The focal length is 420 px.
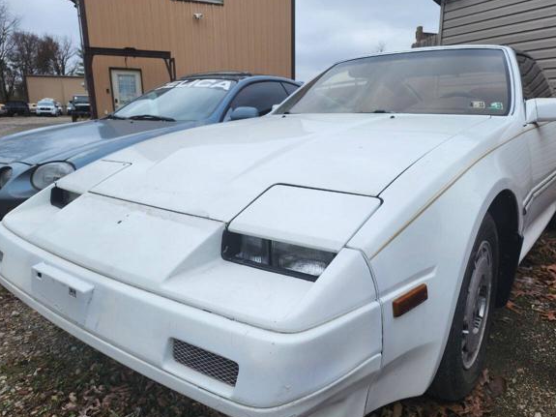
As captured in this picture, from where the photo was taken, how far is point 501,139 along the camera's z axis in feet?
5.85

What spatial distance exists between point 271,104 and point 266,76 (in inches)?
12.5

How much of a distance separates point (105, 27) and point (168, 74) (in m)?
1.81

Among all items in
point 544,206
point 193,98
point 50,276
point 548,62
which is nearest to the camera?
point 50,276

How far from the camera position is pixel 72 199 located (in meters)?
1.96

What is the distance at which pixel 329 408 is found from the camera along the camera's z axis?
110cm

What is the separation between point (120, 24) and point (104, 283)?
10.9 m

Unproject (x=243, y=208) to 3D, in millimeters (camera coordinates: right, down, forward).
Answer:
(-110, 0, 1321)

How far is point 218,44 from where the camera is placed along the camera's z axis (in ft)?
38.6

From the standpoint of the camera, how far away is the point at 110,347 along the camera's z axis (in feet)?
4.11

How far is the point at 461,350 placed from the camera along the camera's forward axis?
1502mm

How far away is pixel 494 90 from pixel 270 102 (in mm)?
2662

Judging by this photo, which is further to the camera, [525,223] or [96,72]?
[96,72]

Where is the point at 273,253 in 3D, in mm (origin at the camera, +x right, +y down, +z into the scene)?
(-14, 133, 1227)

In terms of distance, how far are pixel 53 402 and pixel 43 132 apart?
9.34 feet

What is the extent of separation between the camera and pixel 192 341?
107cm

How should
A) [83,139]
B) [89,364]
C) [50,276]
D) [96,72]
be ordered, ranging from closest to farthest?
[50,276] → [89,364] → [83,139] → [96,72]

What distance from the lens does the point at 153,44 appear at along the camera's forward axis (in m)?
10.9

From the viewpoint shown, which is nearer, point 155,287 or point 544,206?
point 155,287

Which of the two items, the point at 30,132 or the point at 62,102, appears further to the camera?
the point at 62,102

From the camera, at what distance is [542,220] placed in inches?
106

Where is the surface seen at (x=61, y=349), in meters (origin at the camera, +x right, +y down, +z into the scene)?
(-1.04, 0.68, 2.03)

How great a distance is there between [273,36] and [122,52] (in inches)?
183
